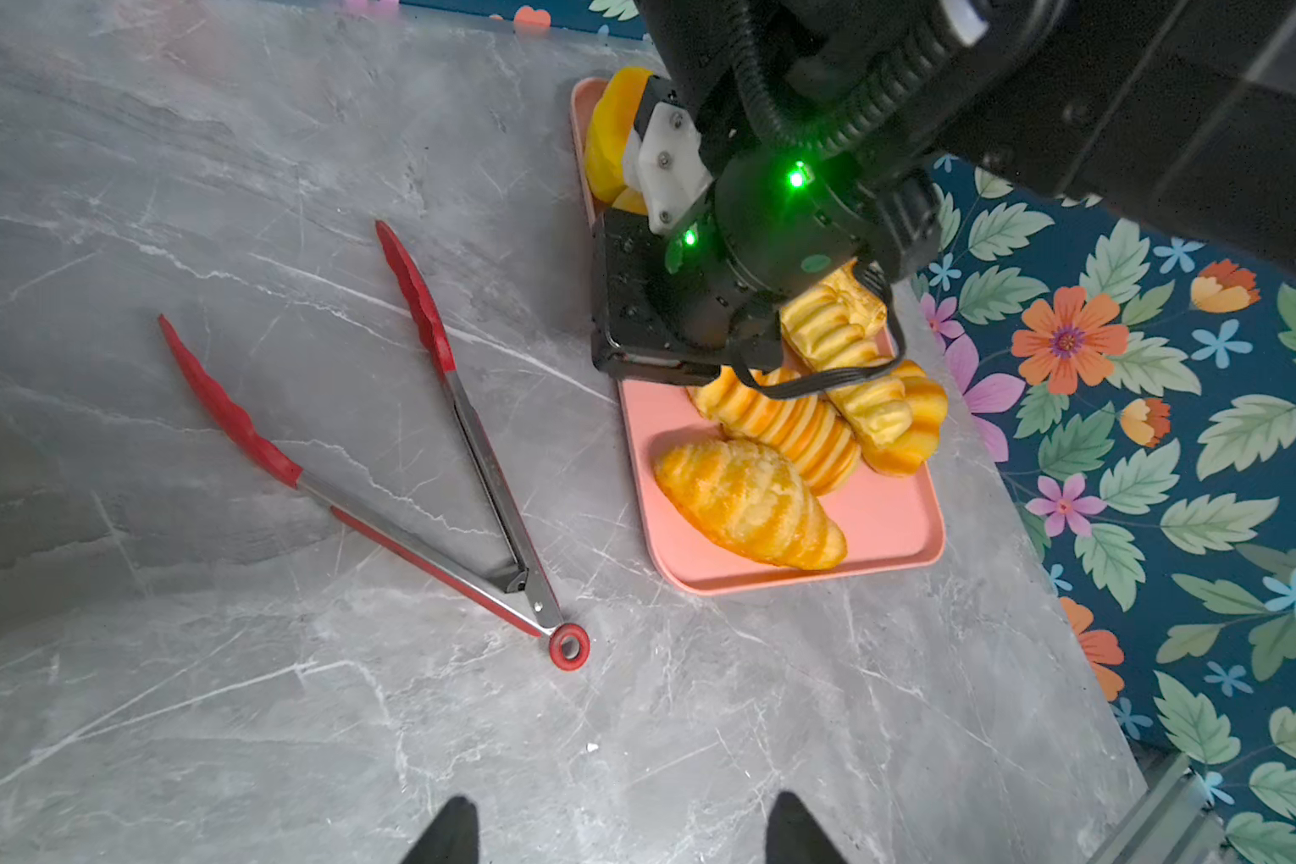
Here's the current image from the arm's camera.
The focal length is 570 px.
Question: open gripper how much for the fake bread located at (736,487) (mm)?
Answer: 68 millimeters

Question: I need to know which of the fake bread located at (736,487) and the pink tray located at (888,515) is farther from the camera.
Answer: The pink tray

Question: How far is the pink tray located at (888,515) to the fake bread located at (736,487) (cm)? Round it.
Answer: 17 centimeters

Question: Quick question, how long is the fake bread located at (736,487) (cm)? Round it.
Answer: 11 centimeters

